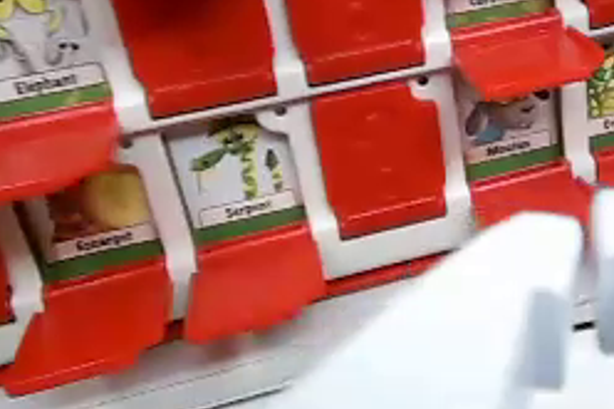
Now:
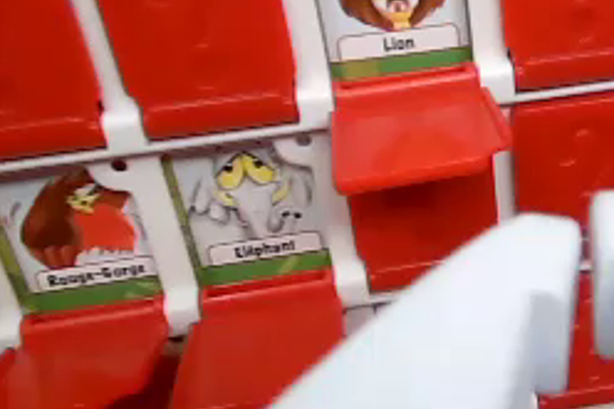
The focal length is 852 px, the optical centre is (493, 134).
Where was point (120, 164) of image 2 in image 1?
out of view
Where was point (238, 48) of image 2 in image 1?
out of view
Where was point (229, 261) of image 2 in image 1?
[10, 98]
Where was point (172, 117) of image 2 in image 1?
out of view
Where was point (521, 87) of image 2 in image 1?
out of view
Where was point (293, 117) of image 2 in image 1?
out of view
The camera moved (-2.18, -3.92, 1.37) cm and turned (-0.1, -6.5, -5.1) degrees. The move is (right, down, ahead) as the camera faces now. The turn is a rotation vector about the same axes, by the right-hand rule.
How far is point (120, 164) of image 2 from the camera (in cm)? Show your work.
Same point in image 1: out of view, so can't triangulate
Depth: about 14.9 cm
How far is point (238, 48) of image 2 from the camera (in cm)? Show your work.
Same point in image 1: out of view, so can't triangulate
Depth: about 13.9 cm
